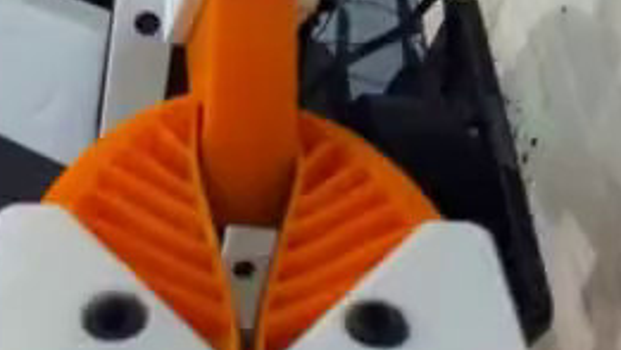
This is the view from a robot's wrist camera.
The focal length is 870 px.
Report the point-to-point distance between the spot at column 574, row 322 and the spot at column 441, row 146. Answer in centimetres. Format: JSON
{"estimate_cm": 10.2}
Give me the direct distance from the spot at column 436, row 75 to the spot at column 44, row 8. Answer in centimetres. Format: JSON
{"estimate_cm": 28.7}
Note to self: check how much farther the spot at column 479, row 189 is from the camera than the spot at column 44, row 8. Answer in centimetres. Format: JSON
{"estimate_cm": 14.2}
Where along the depth axis is the spot at column 441, row 146, counting from the camera, in centimetres? Format: JSON
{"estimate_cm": 43.2}
What's the as-the-crow-flies distance from the spot at column 517, row 5 to the spot at column 158, row 1, in centimetres? Format: JSON
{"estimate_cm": 24.6}
